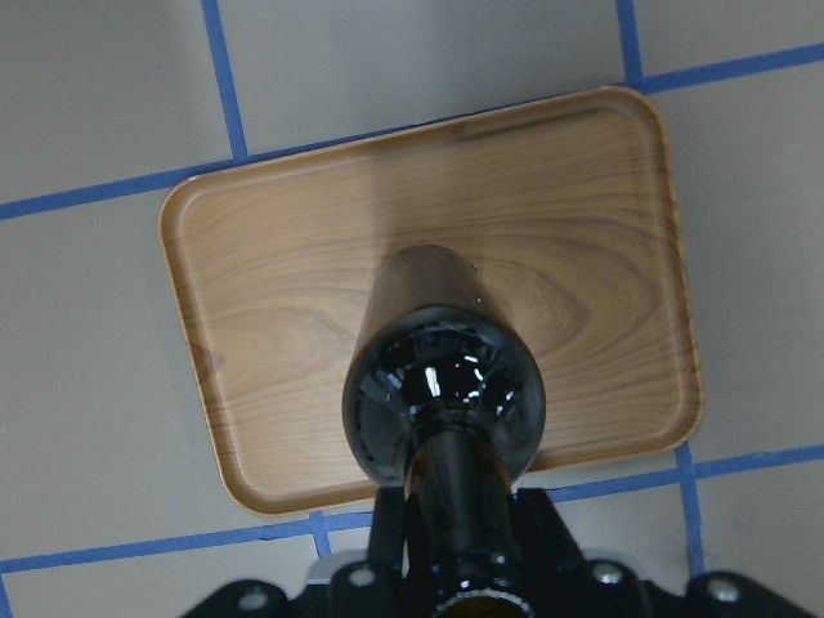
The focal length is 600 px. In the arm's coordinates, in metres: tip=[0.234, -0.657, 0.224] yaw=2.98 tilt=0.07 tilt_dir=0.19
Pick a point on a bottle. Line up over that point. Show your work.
Bottle: at (446, 401)
Spot straight below the gripper: (458, 355)
Offset right in the image ≈ -0.005 m
Offset up in the image ≈ 0.028 m (measured in the arm's xy plane; from this camera angle, the point appears below the landing spot)
Image right, in the arm's axes = (cos(yaw), sin(yaw)) = (cos(2.98), sin(2.98)) = (-0.987, 0.161)
Image up, in the arm's axes = (-sin(yaw), cos(yaw)) = (-0.161, -0.987)
Move = offset right × image right + offset up × image up = -0.005 × (-0.987, 0.161) + 0.028 × (-0.161, -0.987) = (0.000, -0.028) m
New position = tip + move = (0.234, -0.657) + (0.000, -0.028) = (0.234, -0.685) m
Distance to move = √(0.000² + (-0.028)²) = 0.028 m
Lined up before moving (within 0.02 m)? 0.028 ≥ 0.02, so no
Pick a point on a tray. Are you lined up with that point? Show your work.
Tray: at (285, 258)
Spot straight below the gripper: (458, 355)
Offset right in the image ≈ -0.109 m
Offset up in the image ≈ 0.063 m
Image right, in the arm's axes = (cos(yaw), sin(yaw)) = (cos(2.98), sin(2.98)) = (-0.987, 0.161)
Image up, in the arm's axes = (-sin(yaw), cos(yaw)) = (-0.161, -0.987)
Move = offset right × image right + offset up × image up = -0.109 × (-0.987, 0.161) + 0.063 × (-0.161, -0.987) = (0.097, -0.080) m
New position = tip + move = (0.234, -0.657) + (0.097, -0.080) = (0.331, -0.737) m
Distance to move = √(0.097² + (-0.080)²) = 0.126 m
Lined up (within 0.02 m)? 0.126 ≥ 0.02, so no
